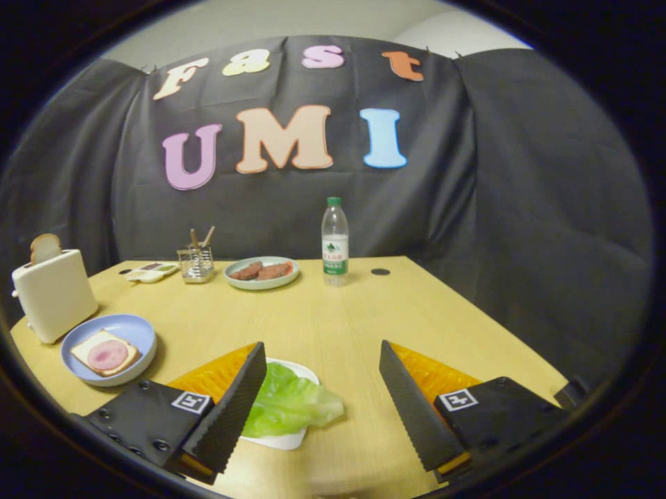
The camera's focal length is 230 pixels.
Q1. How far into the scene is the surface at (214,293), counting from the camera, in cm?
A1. 50.7 cm or so.

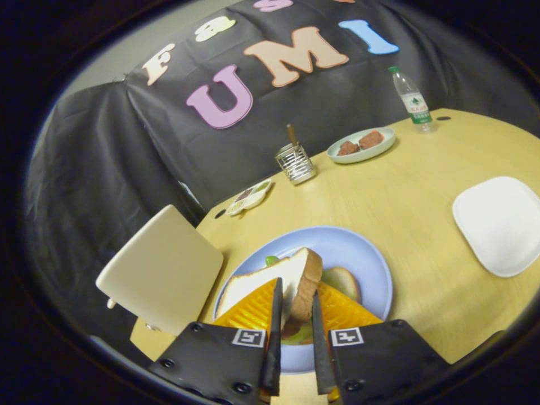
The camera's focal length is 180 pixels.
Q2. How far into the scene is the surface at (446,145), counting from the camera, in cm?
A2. 24.8 cm or so.

